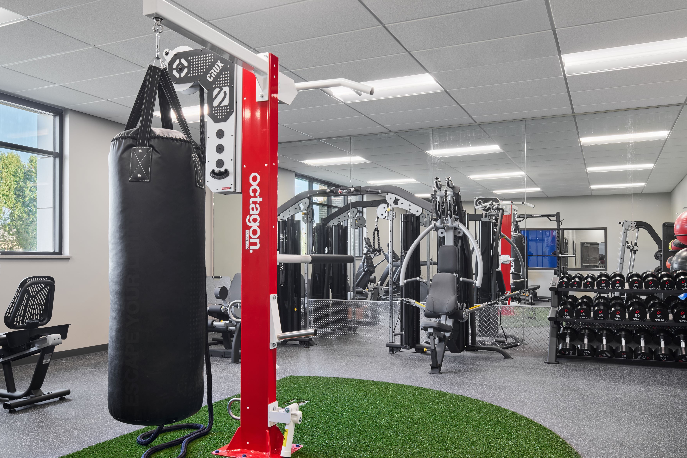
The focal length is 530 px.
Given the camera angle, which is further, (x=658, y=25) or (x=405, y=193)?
(x=405, y=193)

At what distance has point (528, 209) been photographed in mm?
7000

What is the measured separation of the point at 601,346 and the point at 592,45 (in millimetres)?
3000

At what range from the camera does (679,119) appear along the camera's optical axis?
6.10 m

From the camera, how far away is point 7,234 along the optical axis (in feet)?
19.0

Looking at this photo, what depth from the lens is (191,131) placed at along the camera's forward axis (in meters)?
7.53

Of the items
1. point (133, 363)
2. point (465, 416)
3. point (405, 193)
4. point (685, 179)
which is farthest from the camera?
point (685, 179)

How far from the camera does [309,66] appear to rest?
16.1 feet

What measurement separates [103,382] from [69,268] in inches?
76.8

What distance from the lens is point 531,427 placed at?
10.9ft

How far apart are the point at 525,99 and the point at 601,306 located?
93.3 inches

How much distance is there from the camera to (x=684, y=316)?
16.6 ft

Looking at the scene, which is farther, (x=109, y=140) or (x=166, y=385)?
(x=109, y=140)

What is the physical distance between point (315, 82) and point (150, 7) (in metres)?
0.92

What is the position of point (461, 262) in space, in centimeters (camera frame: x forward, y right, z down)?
(573, 129, 37)

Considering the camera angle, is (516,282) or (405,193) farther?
(516,282)

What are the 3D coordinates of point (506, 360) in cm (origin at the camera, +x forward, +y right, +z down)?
(561, 173, 139)

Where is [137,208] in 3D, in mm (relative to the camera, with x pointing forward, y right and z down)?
(1771, -670, -68)

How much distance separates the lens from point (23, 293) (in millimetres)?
4066

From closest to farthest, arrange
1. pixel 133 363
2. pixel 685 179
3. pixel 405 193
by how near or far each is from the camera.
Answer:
pixel 133 363
pixel 405 193
pixel 685 179

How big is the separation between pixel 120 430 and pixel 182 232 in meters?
2.24

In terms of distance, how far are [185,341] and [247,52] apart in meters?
1.31

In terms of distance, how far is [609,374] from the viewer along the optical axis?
4.89m
